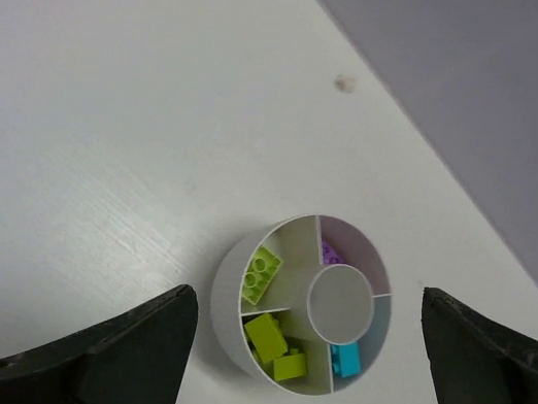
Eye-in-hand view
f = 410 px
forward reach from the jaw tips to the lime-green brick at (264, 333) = 0.057 m
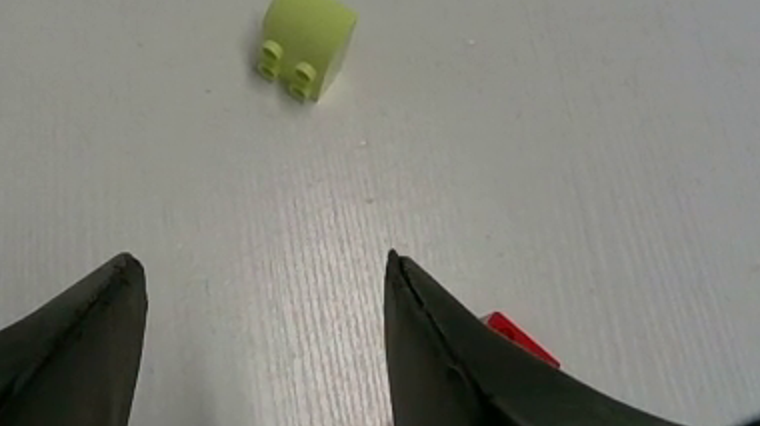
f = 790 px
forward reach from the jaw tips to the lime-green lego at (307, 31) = 0.157 m
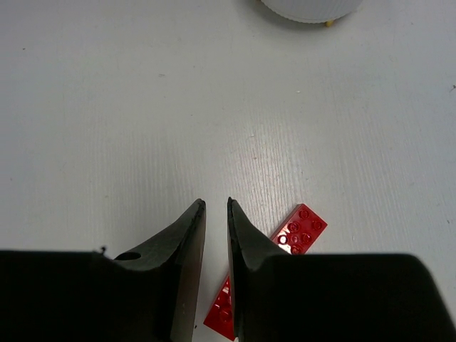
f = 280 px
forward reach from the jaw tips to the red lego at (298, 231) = 0.044 m
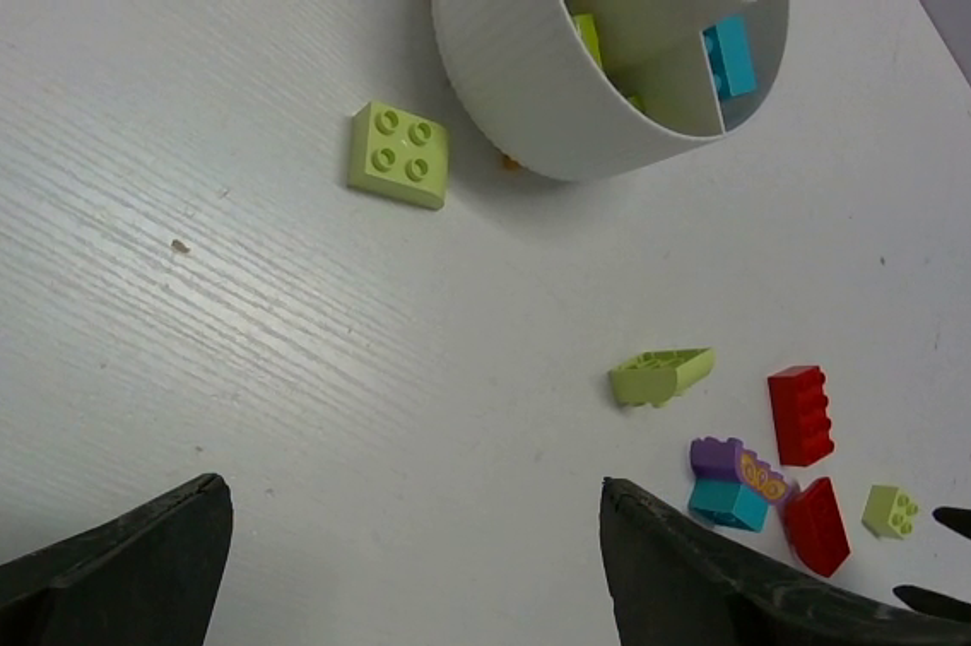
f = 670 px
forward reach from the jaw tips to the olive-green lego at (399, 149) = 0.189 m
